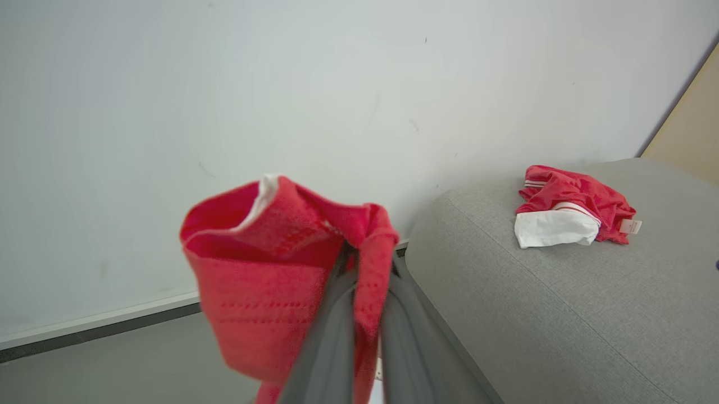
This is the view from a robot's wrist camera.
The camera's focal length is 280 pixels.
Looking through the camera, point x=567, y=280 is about four hundred twenty-two millimetres away.
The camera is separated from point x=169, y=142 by four hundred thirty-three millimetres.
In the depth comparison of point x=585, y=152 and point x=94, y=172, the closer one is point x=94, y=172.
